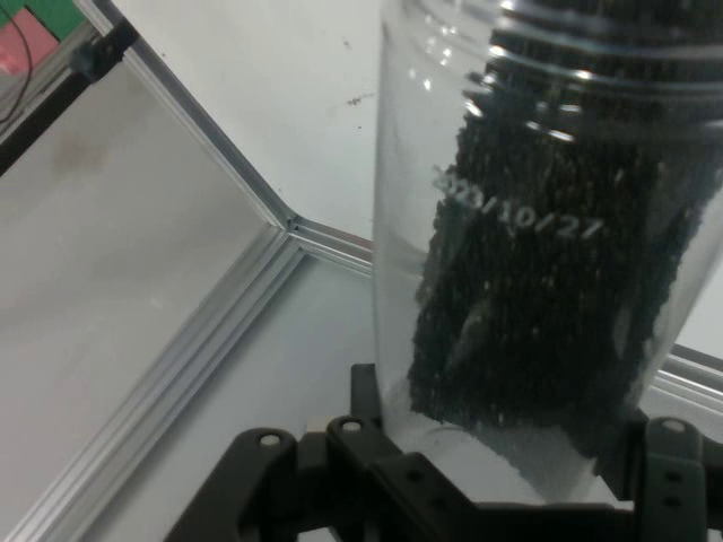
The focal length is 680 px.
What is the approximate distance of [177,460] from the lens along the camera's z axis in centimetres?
95.2

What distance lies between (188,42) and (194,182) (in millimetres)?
868

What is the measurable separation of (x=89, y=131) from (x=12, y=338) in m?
0.694

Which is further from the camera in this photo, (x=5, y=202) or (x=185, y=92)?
(x=5, y=202)

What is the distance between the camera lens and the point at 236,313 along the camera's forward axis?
1.045 metres

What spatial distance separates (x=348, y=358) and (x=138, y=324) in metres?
0.486

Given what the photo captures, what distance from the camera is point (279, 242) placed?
1.070 m

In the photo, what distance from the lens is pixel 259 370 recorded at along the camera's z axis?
98.7 centimetres

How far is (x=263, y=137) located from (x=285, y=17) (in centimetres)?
22.2

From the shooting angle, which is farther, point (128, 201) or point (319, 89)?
point (128, 201)

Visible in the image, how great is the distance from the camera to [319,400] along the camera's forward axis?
900mm

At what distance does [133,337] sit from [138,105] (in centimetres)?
83.8

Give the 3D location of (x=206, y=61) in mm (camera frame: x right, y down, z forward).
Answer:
(-138, -186, 610)

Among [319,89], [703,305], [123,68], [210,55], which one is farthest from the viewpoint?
[123,68]

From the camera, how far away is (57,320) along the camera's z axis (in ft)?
4.395

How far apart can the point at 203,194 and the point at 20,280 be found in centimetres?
46.4

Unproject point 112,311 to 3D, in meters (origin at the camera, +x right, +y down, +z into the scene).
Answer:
(-0.464, 0.075, 1.280)

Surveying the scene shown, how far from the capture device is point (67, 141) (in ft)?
6.115

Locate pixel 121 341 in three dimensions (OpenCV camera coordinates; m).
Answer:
(-0.424, 0.125, 1.214)

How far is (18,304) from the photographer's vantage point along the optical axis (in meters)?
1.439

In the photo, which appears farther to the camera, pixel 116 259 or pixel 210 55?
pixel 116 259

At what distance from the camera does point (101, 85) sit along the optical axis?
2009 millimetres

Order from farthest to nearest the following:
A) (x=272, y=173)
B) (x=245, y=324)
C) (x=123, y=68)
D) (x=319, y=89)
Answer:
(x=123, y=68)
(x=245, y=324)
(x=272, y=173)
(x=319, y=89)
